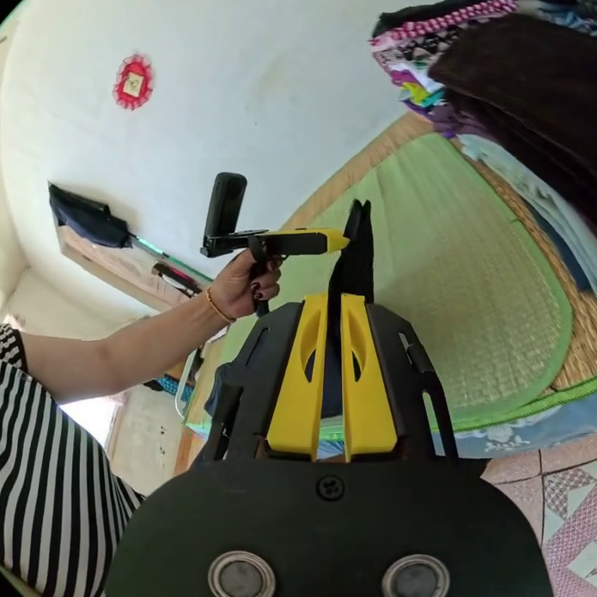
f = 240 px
Prompt: For the point at <408, 112> and the point at <228, 316>, which is farther from the camera?
Response: The point at <408, 112>.

Prompt: How far away does the point at <138, 288> sit from the point where this was shot, in metres?
Response: Around 2.077 metres.

Prompt: Range to the point at <500, 272>, in metres?
Response: Around 0.247 metres.

Prompt: Which one is more in the foreground, the point at <141, 278> or the point at <185, 463>?
Response: The point at <141, 278>.

Prompt: how far is the point at <138, 288> from the point at <185, 463> in real life
Measure in metres.
Response: Around 2.153 metres.

Prompt: Depth estimate for the point at <388, 93>, please. Measure in metres.
Response: Around 0.684 metres.

Prompt: The point at <388, 93> to the point at <500, 272>, how far, in metres?
Response: Around 0.875 metres.

